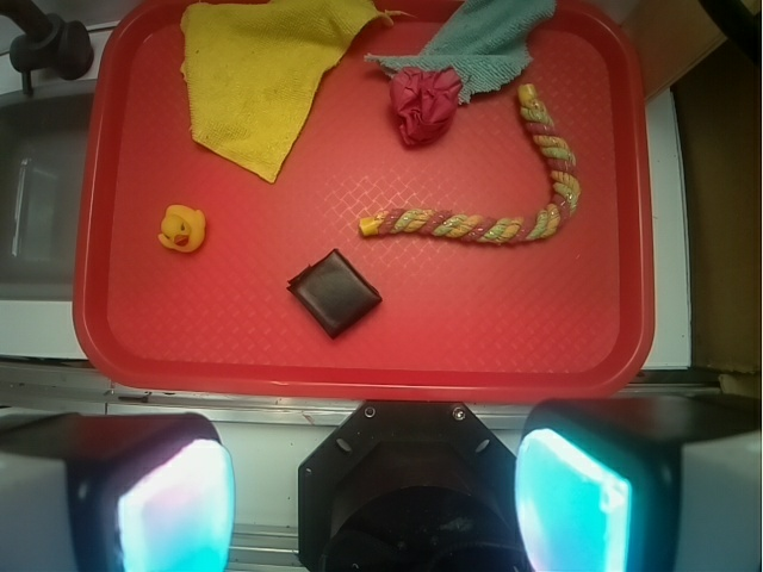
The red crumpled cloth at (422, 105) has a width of 4 centimeters.
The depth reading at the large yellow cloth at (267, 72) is 29 centimeters.
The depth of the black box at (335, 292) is 26 centimeters.
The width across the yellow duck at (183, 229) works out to 3 centimeters.
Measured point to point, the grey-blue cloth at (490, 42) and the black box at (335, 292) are 22 centimeters apart.
